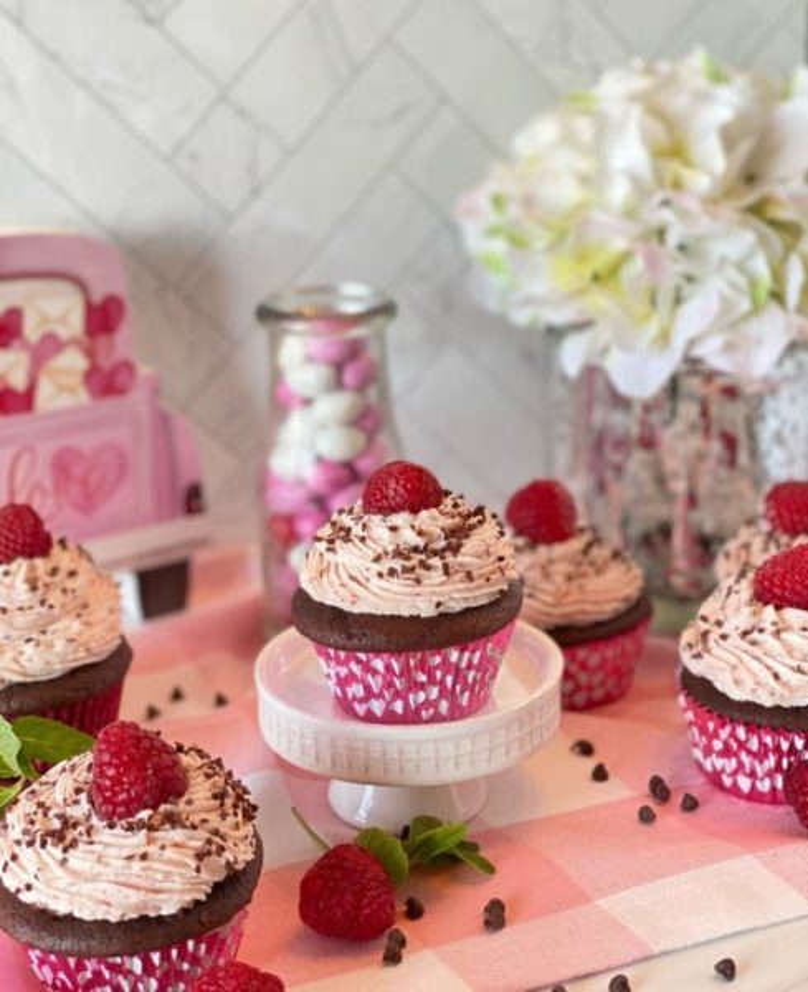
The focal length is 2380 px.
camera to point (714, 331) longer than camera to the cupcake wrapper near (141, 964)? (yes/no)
yes
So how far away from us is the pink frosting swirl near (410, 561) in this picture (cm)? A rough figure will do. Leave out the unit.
78
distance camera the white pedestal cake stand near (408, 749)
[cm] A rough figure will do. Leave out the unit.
78
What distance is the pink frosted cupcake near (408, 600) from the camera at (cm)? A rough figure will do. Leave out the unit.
77
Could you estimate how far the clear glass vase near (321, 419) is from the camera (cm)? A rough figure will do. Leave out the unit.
98
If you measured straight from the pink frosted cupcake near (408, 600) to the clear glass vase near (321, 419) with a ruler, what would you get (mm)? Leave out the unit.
217
